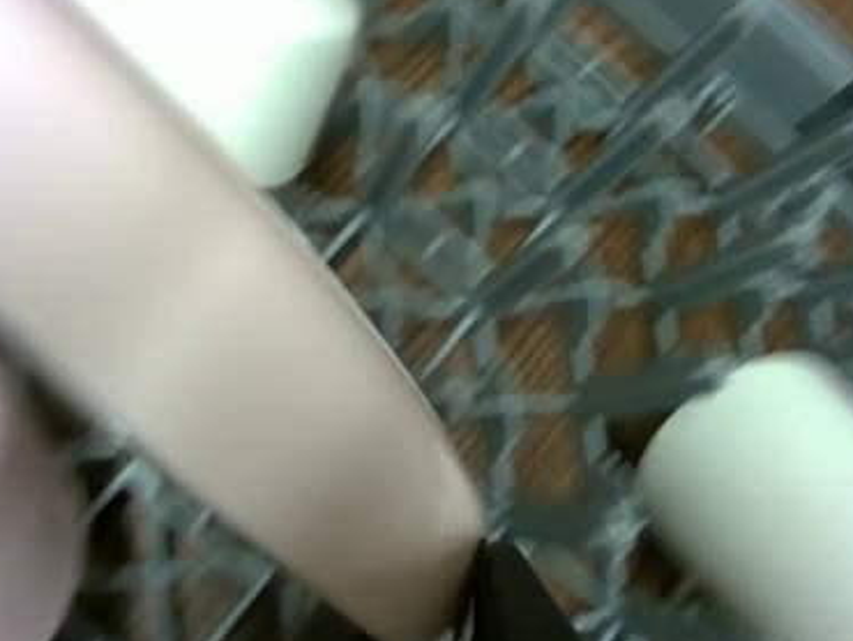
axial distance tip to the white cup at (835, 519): 8 cm.
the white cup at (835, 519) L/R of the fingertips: Right.
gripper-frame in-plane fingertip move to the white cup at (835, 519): Right: 10 cm, then down: 6 cm.
